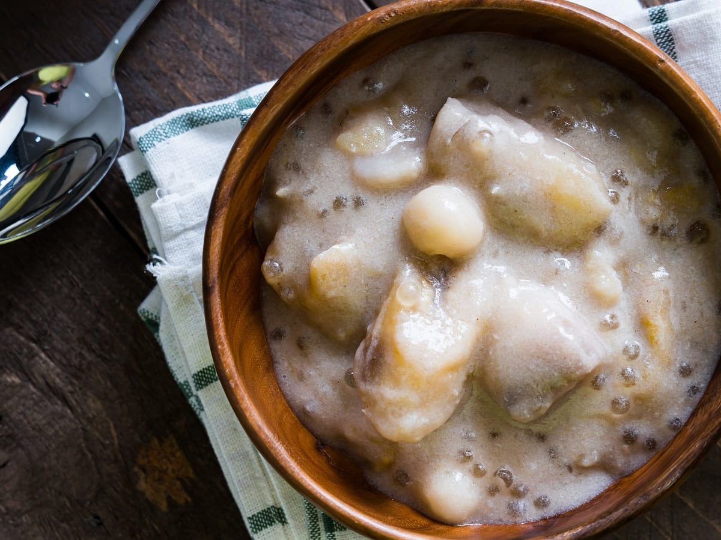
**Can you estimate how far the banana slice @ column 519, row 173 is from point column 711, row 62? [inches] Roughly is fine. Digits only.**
3

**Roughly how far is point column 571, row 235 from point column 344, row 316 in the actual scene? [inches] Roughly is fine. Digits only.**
2

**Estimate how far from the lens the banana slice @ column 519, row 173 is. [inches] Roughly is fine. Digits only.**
10

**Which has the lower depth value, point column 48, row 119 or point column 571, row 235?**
point column 571, row 235

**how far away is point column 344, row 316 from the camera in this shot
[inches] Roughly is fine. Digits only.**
11

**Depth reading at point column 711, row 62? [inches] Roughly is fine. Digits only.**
12

